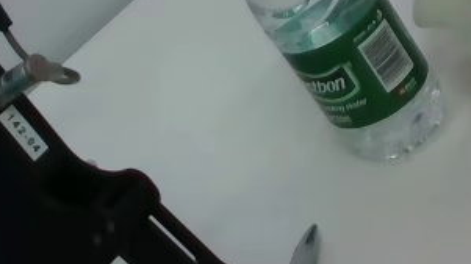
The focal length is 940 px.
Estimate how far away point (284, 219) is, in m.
0.509
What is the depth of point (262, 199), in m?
0.535
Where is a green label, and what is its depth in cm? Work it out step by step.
Position in the image: (371, 69)
Edges: (316, 99), (410, 38)
Size in pixels = √((410 − 316)² + (99 − 38)²) = 112 px
Real size ≈ 5.5 cm
Depth = focal length × real size ÷ size in pixels = 940 × 5.5 ÷ 112 = 46.2 cm
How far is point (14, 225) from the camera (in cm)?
36.3
